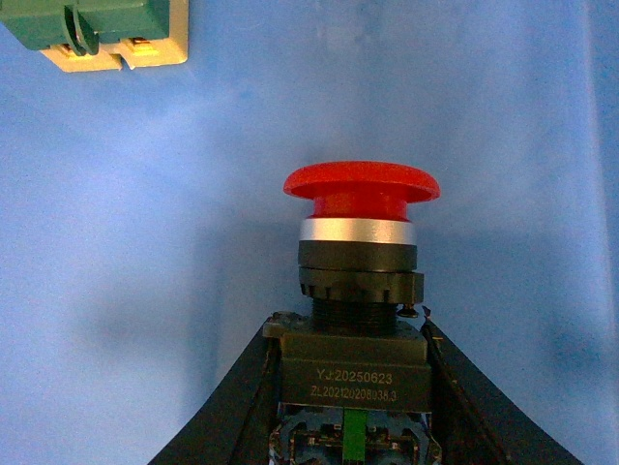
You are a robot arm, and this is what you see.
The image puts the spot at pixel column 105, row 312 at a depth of 12.1 centimeters.
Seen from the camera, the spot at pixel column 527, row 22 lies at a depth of 12.1 centimeters.
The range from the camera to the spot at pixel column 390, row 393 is 7.9 centimeters.
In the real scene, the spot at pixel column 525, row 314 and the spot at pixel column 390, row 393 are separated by 5.7 centimeters, point to point.
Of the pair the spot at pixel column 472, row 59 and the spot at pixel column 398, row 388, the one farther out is the spot at pixel column 472, row 59.
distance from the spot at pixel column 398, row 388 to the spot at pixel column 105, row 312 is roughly 9.3 centimeters
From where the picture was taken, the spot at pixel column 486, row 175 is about 11.6 centimeters away.
